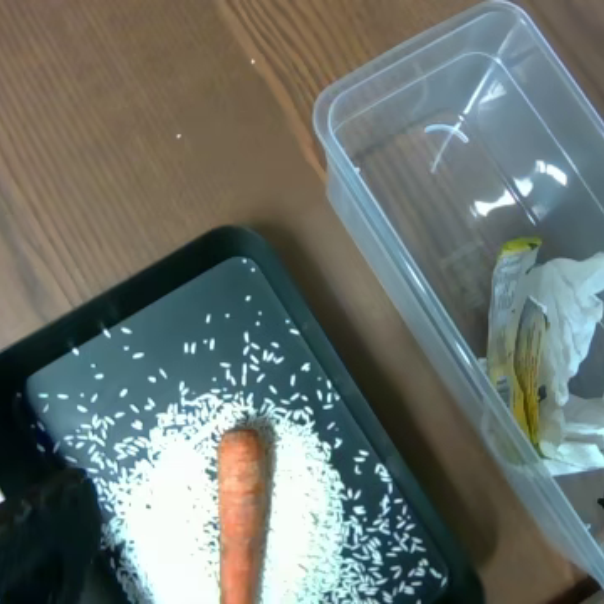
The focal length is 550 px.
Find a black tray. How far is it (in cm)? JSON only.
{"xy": [0, 413], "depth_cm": 31.4}
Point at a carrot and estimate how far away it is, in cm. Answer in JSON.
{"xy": [242, 467], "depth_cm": 31.1}
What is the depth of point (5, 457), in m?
0.303
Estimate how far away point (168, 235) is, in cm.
34.8
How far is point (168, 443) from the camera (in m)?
0.330
